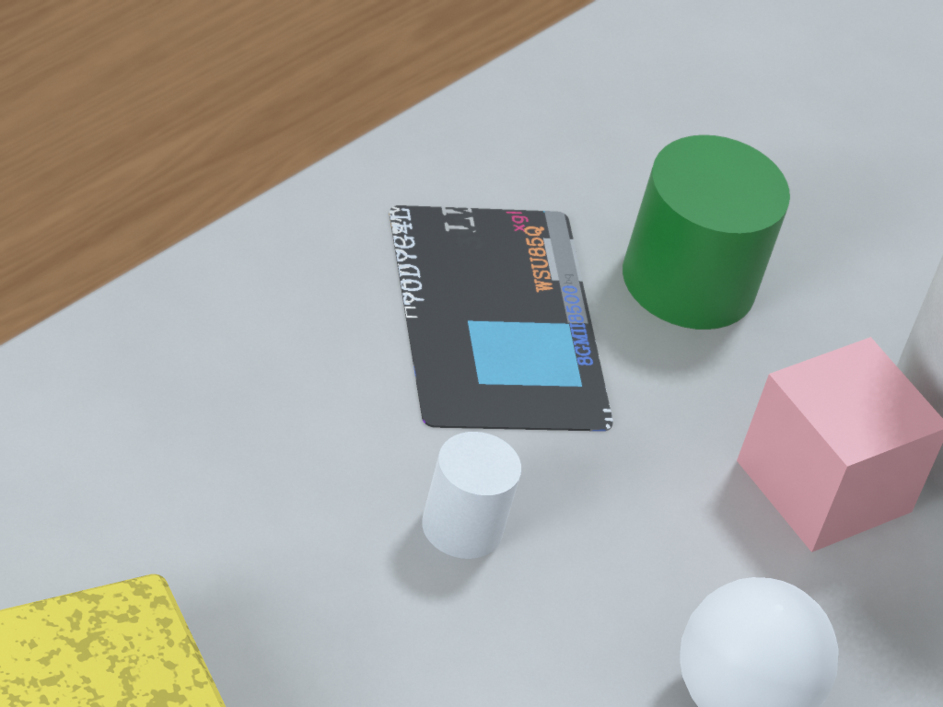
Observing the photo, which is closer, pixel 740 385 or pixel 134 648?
pixel 134 648

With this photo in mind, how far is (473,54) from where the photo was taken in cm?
231.3

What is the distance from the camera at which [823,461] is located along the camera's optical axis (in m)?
0.785

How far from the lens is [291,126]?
221.8 cm

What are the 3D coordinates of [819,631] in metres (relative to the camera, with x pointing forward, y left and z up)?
(0.735, -0.086, -0.069)

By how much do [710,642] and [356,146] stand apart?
0.219m

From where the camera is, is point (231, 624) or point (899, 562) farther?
point (899, 562)

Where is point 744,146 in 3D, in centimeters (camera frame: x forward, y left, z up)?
(85.1, -7.9, 5.9)

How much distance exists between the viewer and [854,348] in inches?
31.78

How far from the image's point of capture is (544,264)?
85.8cm

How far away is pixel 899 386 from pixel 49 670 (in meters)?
0.247

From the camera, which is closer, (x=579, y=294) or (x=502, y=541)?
(x=502, y=541)

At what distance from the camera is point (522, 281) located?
0.852m

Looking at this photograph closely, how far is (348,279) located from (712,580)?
0.139 metres

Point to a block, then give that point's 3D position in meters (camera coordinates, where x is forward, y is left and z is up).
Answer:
[841,443], at (0.781, -0.098, -0.024)

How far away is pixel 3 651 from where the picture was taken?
0.700 meters

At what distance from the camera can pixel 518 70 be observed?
917mm

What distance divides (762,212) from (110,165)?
1369 millimetres

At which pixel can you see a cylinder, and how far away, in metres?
[704,231], 0.825 metres
